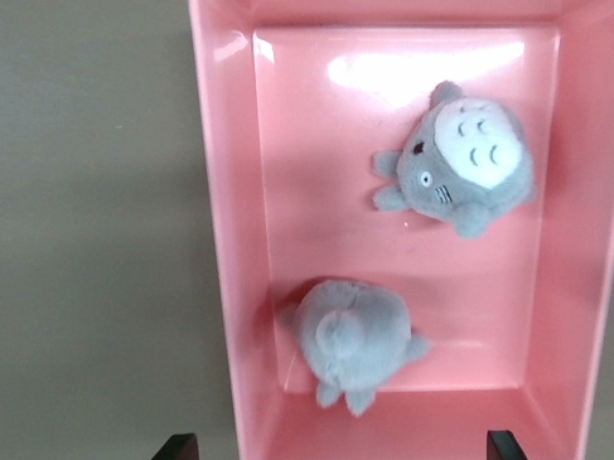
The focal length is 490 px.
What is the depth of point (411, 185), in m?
0.325
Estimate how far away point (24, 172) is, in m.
0.362
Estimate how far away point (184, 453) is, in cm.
13.8
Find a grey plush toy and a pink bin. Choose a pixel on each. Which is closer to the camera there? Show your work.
Grey plush toy: at (463, 172), depth ≈ 29.6 cm
Pink bin: at (323, 64), depth ≈ 34.6 cm
Compare the depths: 29.6 < 34.6
Answer: grey plush toy
